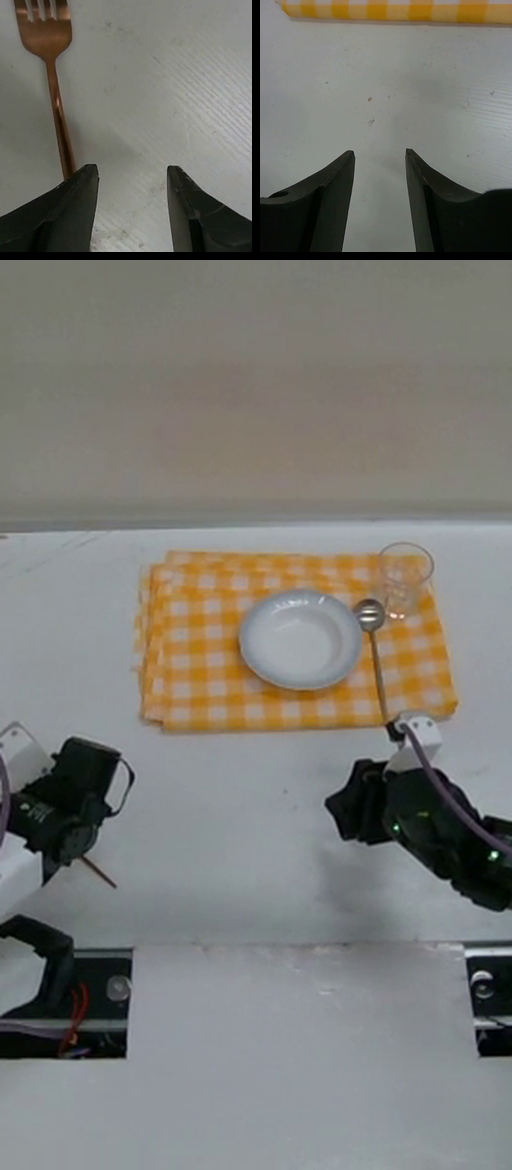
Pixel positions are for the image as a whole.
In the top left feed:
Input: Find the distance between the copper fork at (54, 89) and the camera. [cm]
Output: Around 16.8cm.
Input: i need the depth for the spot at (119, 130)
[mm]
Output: 181mm.
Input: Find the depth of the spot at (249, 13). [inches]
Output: I'd estimate 7.0in.
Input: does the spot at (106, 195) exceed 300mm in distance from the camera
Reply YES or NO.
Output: NO
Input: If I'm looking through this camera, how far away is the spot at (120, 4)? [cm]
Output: Roughly 17.1cm from the viewpoint.
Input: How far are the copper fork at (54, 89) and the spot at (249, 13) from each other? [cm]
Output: Somewhere around 11.6cm.
